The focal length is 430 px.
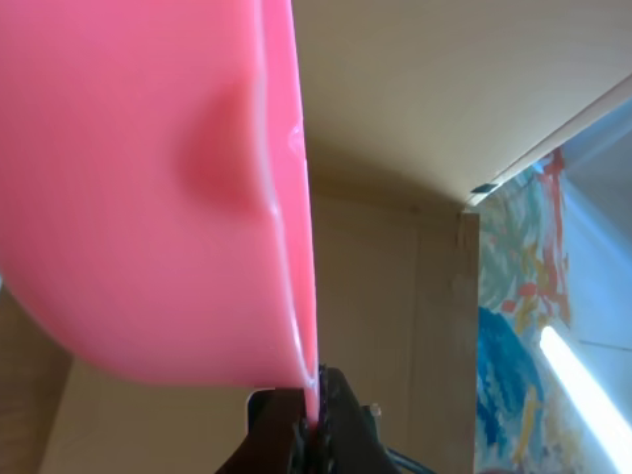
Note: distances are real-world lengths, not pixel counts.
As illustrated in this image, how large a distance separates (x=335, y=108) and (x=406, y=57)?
0.147m

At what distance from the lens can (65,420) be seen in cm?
77.8

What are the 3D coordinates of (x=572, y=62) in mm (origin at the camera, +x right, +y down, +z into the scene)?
(299, -204, 492)

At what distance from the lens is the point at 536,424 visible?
2.184 metres

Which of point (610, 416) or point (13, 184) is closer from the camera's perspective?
point (13, 184)

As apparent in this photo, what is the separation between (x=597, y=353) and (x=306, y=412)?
9.402 feet

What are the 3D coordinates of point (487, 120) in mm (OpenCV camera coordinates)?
(251, -171, 621)

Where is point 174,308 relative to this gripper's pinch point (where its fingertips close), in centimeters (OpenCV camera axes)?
(-2.5, -2.1, -1.7)

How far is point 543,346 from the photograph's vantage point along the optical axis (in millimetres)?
2233

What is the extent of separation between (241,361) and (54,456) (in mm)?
894

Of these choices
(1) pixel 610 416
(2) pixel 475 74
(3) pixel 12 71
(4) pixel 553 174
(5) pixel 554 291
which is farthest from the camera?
(4) pixel 553 174

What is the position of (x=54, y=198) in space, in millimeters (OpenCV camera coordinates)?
(-44, -7, 71)

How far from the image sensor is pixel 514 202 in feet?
8.581

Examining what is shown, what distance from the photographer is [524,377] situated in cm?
226.5

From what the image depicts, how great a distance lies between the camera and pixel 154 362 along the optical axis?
84 mm

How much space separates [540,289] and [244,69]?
108.06 inches

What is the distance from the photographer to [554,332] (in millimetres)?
2200

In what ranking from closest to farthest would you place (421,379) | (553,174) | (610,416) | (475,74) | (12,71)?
(12,71)
(475,74)
(421,379)
(610,416)
(553,174)

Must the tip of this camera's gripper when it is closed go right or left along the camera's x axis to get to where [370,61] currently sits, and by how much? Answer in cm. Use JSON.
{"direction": "right", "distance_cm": 6.9}

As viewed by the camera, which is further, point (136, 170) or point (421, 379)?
point (421, 379)

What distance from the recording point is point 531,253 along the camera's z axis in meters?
2.525

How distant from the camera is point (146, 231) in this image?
0.074 m

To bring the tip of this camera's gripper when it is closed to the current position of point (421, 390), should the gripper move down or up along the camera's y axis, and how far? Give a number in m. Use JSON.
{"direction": "down", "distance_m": 0.270}

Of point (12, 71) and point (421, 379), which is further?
point (421, 379)

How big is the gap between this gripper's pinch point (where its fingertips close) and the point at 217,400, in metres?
0.789

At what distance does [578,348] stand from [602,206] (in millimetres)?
951

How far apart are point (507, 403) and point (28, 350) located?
2227mm
